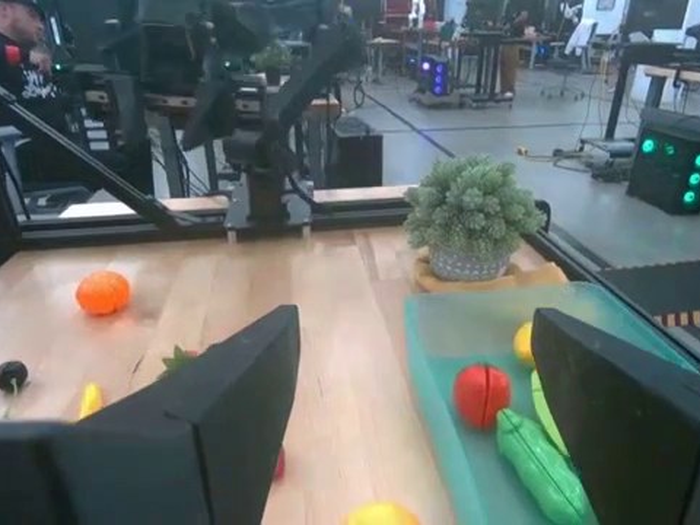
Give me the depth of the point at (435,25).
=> 4.97 meters.
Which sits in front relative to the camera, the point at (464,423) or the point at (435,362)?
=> The point at (464,423).
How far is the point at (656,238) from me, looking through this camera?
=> 2.82 meters.
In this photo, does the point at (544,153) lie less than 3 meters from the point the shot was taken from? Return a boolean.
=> False
